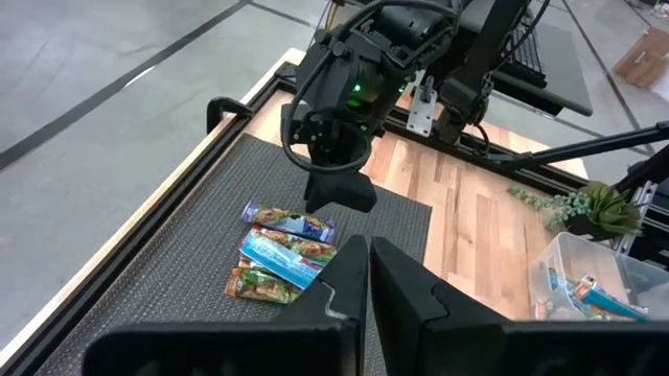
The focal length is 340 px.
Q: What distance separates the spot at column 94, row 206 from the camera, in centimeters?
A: 133.5
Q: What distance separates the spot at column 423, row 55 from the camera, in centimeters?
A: 33.3
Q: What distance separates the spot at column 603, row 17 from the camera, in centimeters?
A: 470.4
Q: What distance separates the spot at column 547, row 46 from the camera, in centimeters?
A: 107.4
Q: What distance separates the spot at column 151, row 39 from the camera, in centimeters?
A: 216.8
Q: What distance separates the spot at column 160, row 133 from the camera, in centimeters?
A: 166.8
